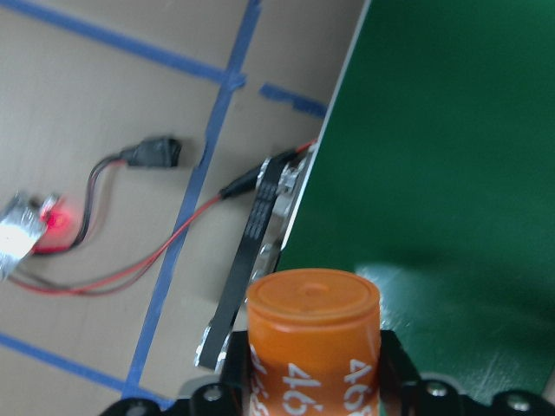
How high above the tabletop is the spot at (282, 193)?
Measured up from the tabletop, the spot at (282, 193) is at 4.7 centimetres.

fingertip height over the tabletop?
To bring its tips level with the tabletop, the hand must descend 12.5 centimetres.

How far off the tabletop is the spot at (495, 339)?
Measured up from the tabletop, the spot at (495, 339) is at 7.4 centimetres.

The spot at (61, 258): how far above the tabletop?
Relative to the tabletop, the height of the spot at (61, 258) is 0.0 centimetres.

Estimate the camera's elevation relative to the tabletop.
The lens's height over the tabletop is 27.8 centimetres.

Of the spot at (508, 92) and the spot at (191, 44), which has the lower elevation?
The one that's lower is the spot at (191, 44).

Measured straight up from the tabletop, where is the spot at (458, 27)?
The spot at (458, 27) is 7.2 centimetres above the tabletop.

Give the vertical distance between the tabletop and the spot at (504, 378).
The spot at (504, 378) is 7.5 centimetres above the tabletop.

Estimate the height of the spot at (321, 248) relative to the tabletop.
Measured up from the tabletop, the spot at (321, 248) is at 7.3 centimetres.

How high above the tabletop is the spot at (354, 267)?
The spot at (354, 267) is 7.3 centimetres above the tabletop.

